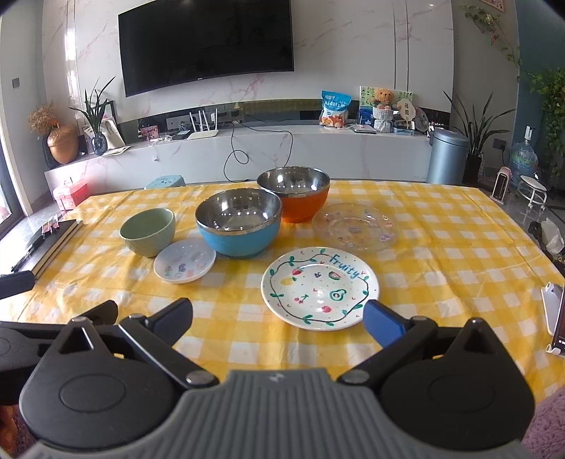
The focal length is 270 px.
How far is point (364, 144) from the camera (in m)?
1.496
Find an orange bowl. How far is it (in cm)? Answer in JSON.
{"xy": [299, 179], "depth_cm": 48.5}
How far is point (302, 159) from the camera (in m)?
1.573
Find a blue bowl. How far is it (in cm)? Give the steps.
Pixel: (234, 219)
Opposite edges: (197, 223), (280, 223)
Apparent size = 280 - 197 = 83 px
Real size ≈ 11.8 cm
Depth = focal length * real size / apparent size = 270 * 11.8 / 83 = 38.4 cm
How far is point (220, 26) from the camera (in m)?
1.227
